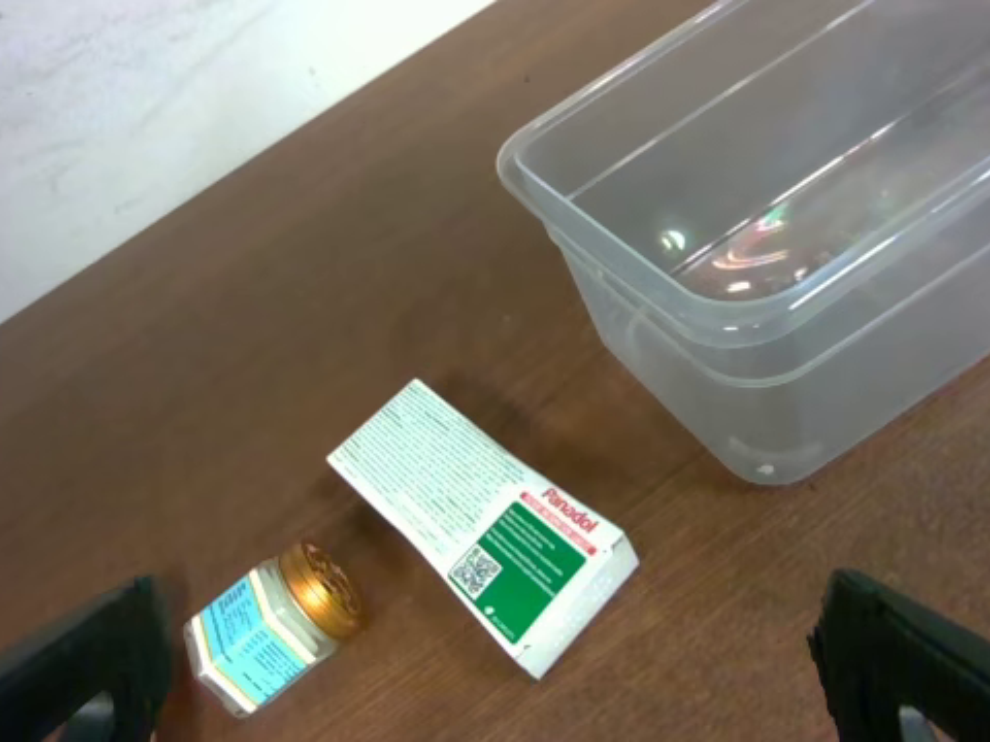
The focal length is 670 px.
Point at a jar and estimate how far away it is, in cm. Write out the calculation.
Position in the image: (279, 621)
Edges: (237, 584), (307, 671)
Apparent size = sqrt((307 - 237)**2 + (671 - 584)**2) = 112 px
Physical size ~ 3.8 cm
Distance from the camera = focal length * physical size / apparent size = 670 * 3.8 / 112 = 22.7 cm
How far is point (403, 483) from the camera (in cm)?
25.0
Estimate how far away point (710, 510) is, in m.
0.231
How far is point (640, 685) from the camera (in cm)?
20.4
